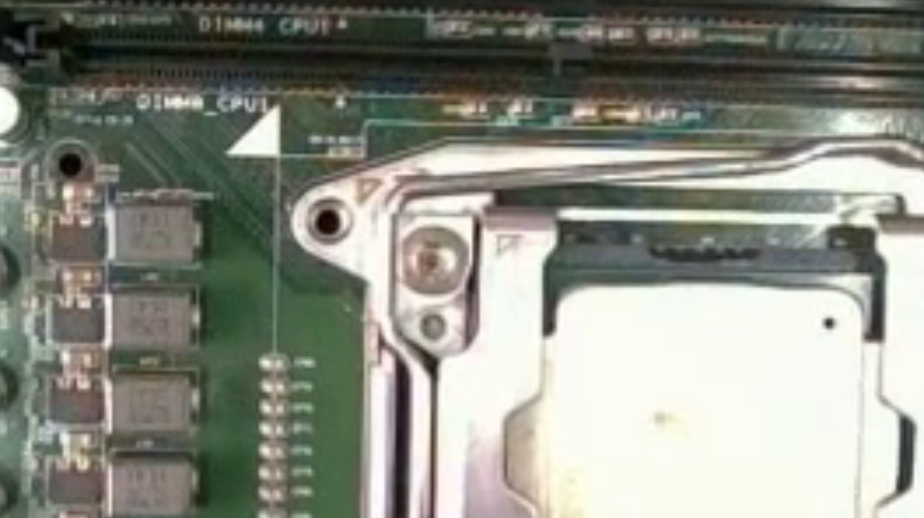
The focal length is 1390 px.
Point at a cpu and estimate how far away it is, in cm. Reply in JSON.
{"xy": [708, 449], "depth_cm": 17.2}
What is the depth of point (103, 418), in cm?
17.5
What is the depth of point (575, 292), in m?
0.171
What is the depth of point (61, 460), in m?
0.176
